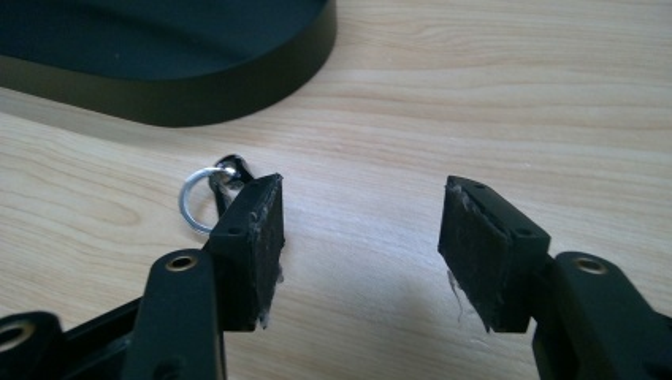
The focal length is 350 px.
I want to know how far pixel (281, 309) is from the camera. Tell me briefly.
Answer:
12.1 cm.
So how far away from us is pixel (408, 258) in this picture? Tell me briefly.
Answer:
Roughly 12.9 cm from the viewpoint.
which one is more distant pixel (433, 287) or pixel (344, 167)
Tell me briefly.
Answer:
Pixel (344, 167), I'd say.
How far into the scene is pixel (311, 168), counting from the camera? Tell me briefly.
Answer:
Estimated at 15.3 cm.
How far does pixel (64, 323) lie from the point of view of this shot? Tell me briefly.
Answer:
Around 12.1 cm.
